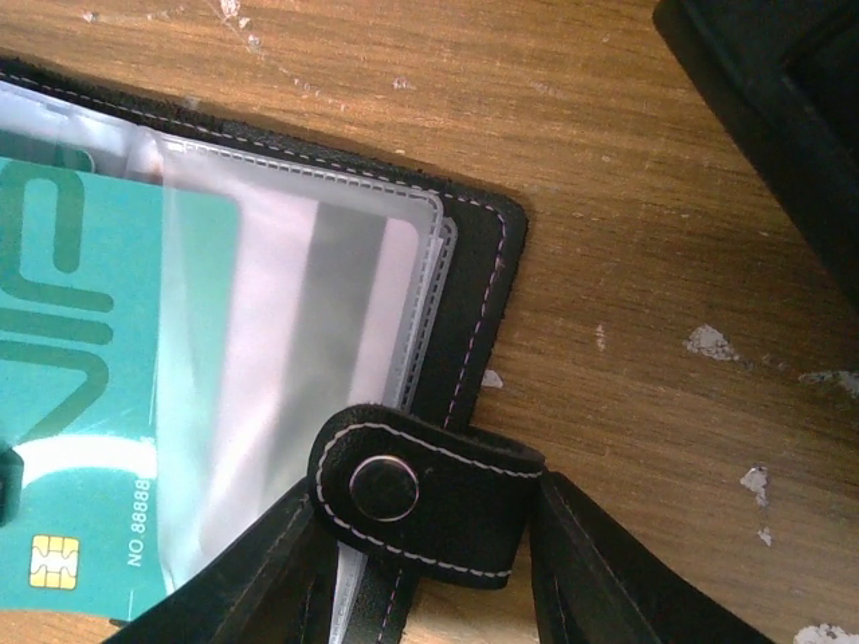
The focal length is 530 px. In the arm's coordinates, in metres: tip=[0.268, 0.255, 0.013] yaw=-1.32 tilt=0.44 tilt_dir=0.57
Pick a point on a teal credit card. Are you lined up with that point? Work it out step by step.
Teal credit card: pixel (82, 235)
Going straight down, the gripper lands at: (434, 504)
Gap right in the image: about -0.061 m
Gap up in the image: about 0.049 m
Image right, in the arm's axes = (cos(yaw), sin(yaw)) = (cos(-1.32), sin(-1.32)) = (0.248, -0.969)
Image up, in the arm's axes = (-sin(yaw), cos(yaw)) = (0.969, 0.248)
Move = gap right * image right + gap up * image up = -0.061 * (0.248, -0.969) + 0.049 * (0.969, 0.248) = (0.032, 0.071) m
Goal = tip + move = (0.268, 0.255) + (0.032, 0.071) = (0.300, 0.326) m
Distance to move = sqrt(0.032^2 + 0.071^2) = 0.078 m
Lined up (within 0.02 m)? 0.078 >= 0.02, so no
